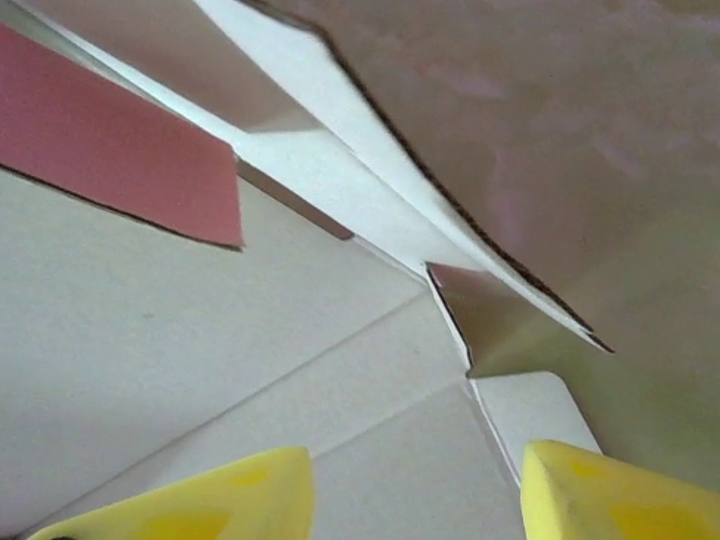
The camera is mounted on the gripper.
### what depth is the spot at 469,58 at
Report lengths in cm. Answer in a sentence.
From the viewpoint of this photo, the spot at 469,58 is 18.9 centimetres away.

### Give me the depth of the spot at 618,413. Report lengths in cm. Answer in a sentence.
The estimated depth of the spot at 618,413 from the camera is 14.3 centimetres.

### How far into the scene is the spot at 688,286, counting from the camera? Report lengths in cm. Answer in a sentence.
In camera coordinates, the spot at 688,286 has a depth of 14.2 centimetres.

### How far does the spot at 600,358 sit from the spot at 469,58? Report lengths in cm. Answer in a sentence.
A straight line from the spot at 469,58 to the spot at 600,358 would be 10.6 centimetres long.

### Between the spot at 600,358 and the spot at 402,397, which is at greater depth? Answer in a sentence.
Of the spot at 600,358 and the spot at 402,397, the one sitting further away is the spot at 402,397.

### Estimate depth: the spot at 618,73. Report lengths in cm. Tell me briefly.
The spot at 618,73 is at a depth of 16.3 centimetres.

